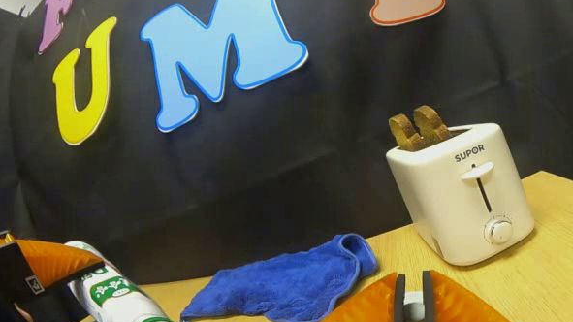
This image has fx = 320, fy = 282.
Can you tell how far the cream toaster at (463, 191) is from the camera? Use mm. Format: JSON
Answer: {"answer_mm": 277}
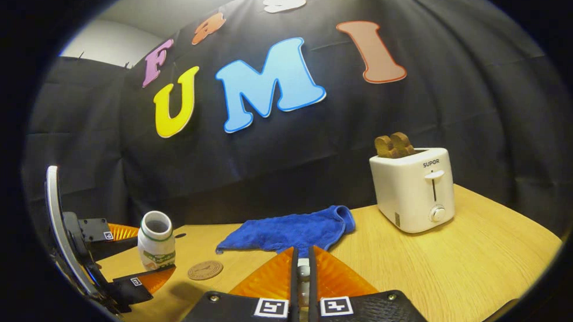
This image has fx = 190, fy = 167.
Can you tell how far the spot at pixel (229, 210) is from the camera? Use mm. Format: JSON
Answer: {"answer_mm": 671}
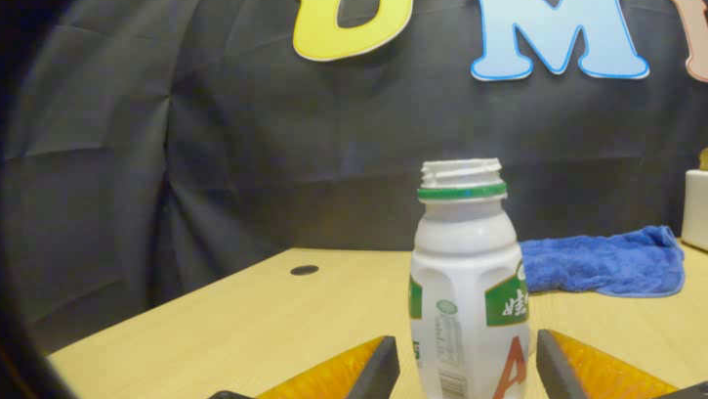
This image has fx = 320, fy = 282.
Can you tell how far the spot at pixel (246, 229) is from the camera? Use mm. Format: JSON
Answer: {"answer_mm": 821}
